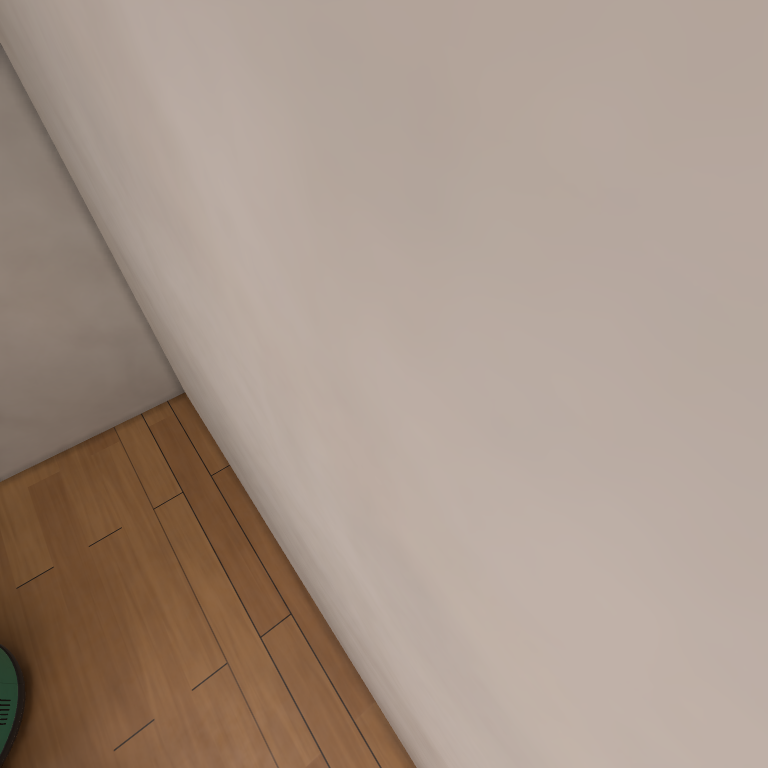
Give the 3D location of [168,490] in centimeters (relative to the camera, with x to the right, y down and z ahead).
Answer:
(-102.3, 50.6, 207.7)

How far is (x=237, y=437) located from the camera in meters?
1.024

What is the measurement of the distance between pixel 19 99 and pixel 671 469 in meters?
1.790

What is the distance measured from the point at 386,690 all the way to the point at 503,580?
1.026m

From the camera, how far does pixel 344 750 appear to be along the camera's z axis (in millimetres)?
1549

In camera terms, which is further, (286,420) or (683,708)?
(286,420)

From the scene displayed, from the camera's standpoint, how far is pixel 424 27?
0.318ft

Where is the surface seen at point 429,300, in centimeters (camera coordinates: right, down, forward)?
(1.5, -2.8, 14.4)

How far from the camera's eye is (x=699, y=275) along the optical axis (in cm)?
7.6

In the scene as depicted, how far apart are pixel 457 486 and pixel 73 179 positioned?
1750 mm

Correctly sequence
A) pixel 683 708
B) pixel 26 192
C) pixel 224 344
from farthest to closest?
pixel 26 192 > pixel 224 344 > pixel 683 708

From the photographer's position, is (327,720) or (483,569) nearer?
(483,569)

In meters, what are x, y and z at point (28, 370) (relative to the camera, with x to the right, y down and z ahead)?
(-1.449, -0.055, 1.783)

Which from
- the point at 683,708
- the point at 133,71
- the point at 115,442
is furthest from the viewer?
the point at 115,442

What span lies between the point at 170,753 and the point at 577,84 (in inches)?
83.12

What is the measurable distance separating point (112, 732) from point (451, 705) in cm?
174.5

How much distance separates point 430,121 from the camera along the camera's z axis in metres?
0.108

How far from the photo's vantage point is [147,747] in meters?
1.524

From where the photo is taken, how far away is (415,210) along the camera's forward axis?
5.07 inches

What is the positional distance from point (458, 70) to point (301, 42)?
68mm

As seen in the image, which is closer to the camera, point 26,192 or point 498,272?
point 498,272

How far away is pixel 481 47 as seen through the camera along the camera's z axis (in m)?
0.088

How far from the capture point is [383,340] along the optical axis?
0.185 meters
